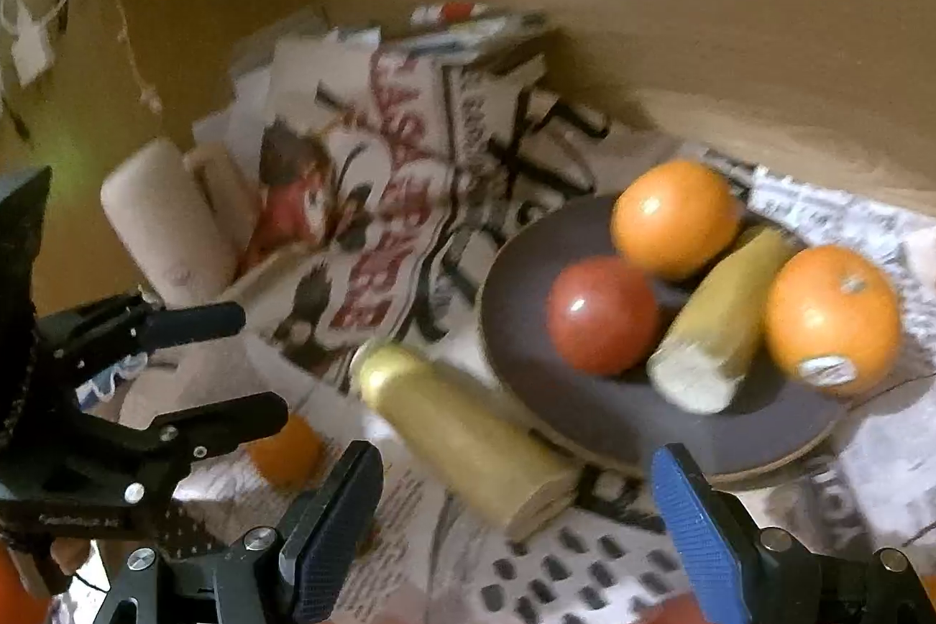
Is the gripper opening of 2 cm too narrow to fit around the red tomato-like fruit near x=604, y=316?
1: No
2: Yes
2
With respect to the dark round plate near x=528, y=266, what is the relative position of the red tomato-like fruit near x=604, y=316 along the camera's left/right, up/down and forward/back axes?
1: right by 2.7 cm; up by 3.2 cm; back by 7.3 cm
2: left by 2.7 cm; down by 3.2 cm; back by 7.3 cm
3: left by 2.7 cm; up by 3.2 cm; back by 7.3 cm
4: right by 2.7 cm; down by 3.2 cm; back by 7.3 cm
4
